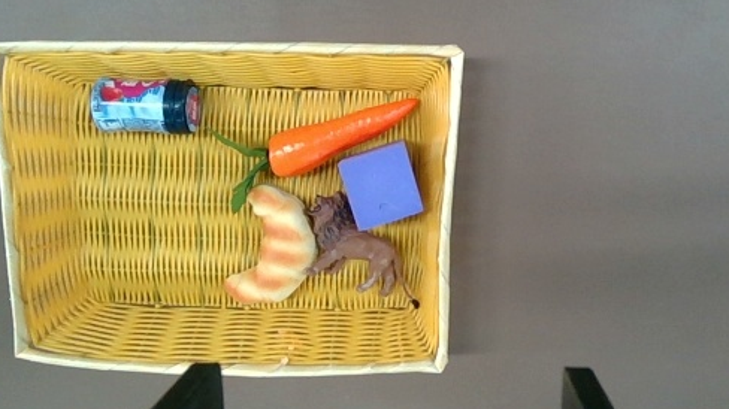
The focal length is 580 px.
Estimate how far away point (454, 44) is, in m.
0.54
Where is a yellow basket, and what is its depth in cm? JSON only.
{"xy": [126, 241], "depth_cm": 55.6}
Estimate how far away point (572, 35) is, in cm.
54.2
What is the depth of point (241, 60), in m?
0.48
